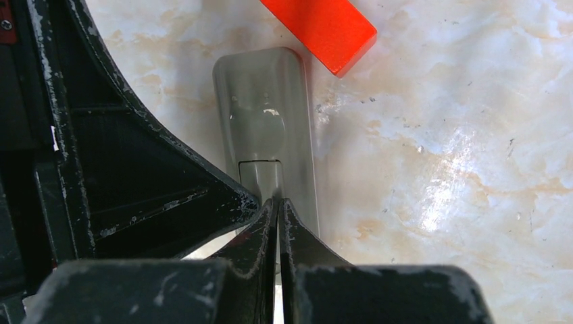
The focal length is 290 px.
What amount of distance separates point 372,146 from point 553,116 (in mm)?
81

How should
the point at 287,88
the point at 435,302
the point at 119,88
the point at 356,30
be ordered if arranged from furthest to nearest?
the point at 287,88 > the point at 356,30 > the point at 119,88 > the point at 435,302

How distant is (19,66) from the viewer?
0.077 meters

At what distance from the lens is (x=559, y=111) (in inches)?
5.18

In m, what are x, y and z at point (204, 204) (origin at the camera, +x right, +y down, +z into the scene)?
(-0.036, 0.018, 0.128)

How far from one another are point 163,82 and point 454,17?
0.163 m

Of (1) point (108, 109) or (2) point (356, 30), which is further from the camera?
(2) point (356, 30)

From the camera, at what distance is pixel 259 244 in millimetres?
88

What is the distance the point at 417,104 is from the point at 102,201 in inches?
5.64

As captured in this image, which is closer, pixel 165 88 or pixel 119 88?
pixel 119 88

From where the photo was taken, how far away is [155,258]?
4.43 inches

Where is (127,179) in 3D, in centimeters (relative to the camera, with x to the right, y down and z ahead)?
(-5.6, 0.5, 10.2)

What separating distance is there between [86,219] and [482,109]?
16.8 centimetres

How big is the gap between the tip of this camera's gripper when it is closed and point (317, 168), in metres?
0.033

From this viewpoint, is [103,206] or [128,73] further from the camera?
[128,73]

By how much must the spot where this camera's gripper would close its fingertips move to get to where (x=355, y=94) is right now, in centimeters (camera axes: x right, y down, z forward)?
(4.0, -5.7, 0.4)

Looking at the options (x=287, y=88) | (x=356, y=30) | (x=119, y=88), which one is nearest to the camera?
(x=119, y=88)

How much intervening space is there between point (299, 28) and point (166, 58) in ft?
0.303

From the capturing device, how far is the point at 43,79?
7.9 cm

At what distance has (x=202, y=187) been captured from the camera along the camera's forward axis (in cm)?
12.5

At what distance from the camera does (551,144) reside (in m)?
0.135

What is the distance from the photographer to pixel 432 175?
15.2cm

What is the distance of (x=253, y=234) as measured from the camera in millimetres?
96

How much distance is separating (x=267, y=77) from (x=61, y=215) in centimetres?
9.9

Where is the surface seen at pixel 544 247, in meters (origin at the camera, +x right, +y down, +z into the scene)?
(0.130, 0.042, 0.145)

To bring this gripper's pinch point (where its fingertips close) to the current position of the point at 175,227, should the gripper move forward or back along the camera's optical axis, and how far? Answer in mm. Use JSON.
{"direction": "back", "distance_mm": 30}

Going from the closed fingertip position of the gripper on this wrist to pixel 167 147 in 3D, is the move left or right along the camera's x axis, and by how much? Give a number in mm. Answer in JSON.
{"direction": "left", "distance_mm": 41}
